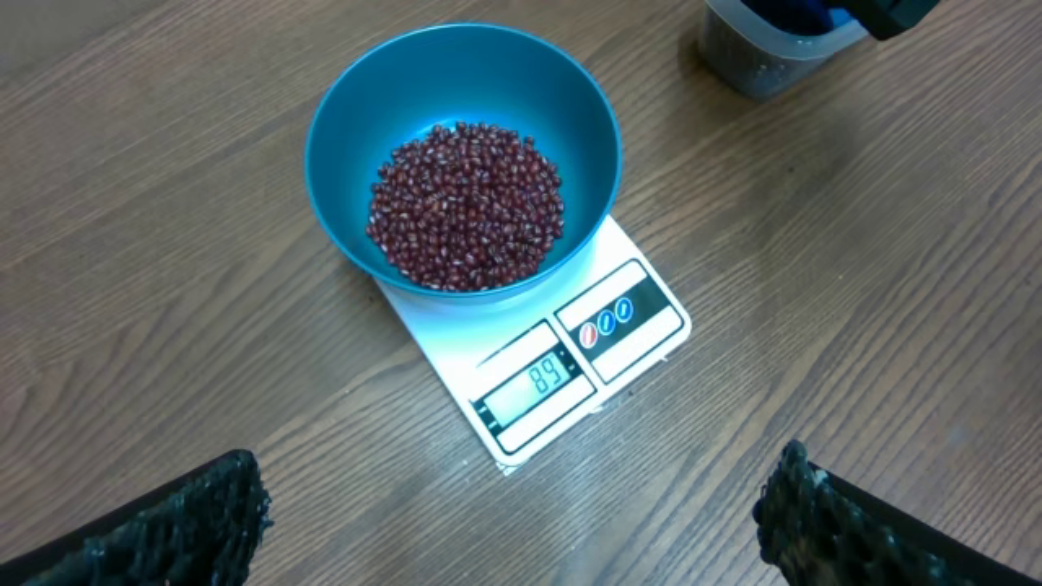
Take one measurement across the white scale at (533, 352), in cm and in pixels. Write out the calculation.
Physical size ≈ 15.1 cm
Opposite edges: (443, 379), (638, 249)
Size in pixels = √((638 − 443)² + (379 − 249)²) = 234 px
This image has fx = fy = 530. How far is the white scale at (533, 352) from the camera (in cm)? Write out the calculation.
Distance = focal length × physical size ÷ size in pixels = 530 × 15.1 ÷ 234 = 34.2 cm
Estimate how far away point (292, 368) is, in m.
0.34
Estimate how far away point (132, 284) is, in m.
0.36
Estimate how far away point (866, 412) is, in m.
0.34
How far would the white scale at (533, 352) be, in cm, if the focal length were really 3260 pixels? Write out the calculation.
Distance = focal length × physical size ÷ size in pixels = 3260 × 15.1 ÷ 234 = 210.4 cm
